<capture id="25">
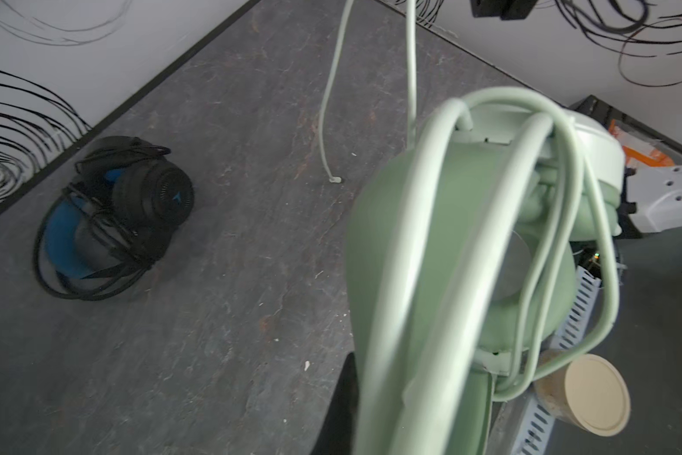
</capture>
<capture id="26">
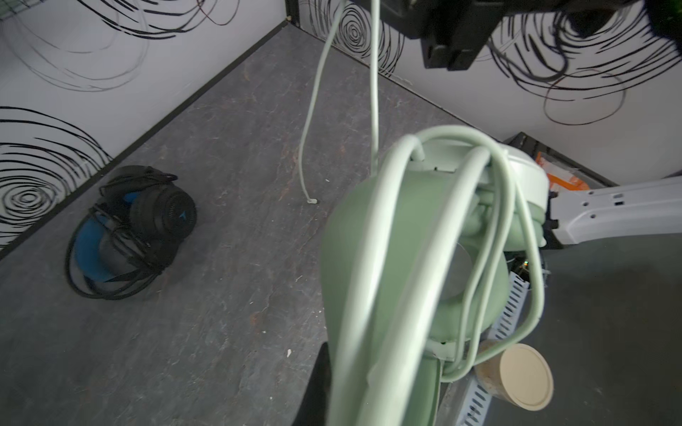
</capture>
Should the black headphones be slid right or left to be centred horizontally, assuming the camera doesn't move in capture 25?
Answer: right
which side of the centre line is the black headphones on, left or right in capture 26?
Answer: left
